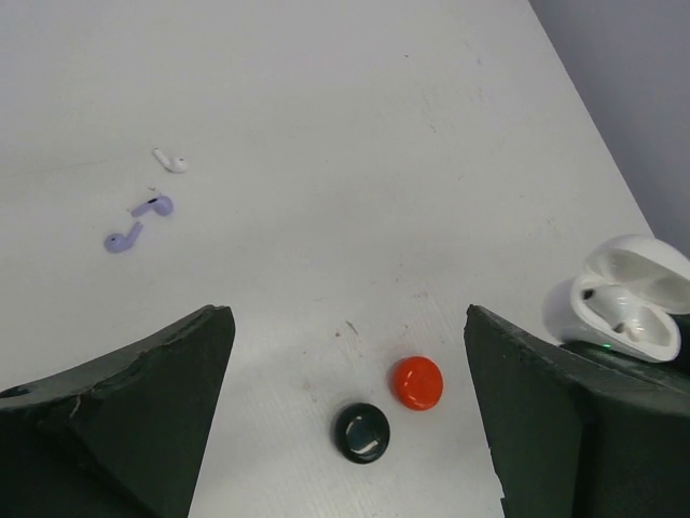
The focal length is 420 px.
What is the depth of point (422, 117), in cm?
50.3
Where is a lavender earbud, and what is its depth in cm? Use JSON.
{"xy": [115, 243], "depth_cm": 33.5}
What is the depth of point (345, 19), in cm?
50.5
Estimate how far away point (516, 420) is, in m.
0.101
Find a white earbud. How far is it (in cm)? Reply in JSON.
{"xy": [176, 164], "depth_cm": 37.4}
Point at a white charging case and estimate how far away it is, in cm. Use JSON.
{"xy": [643, 264], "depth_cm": 15.0}
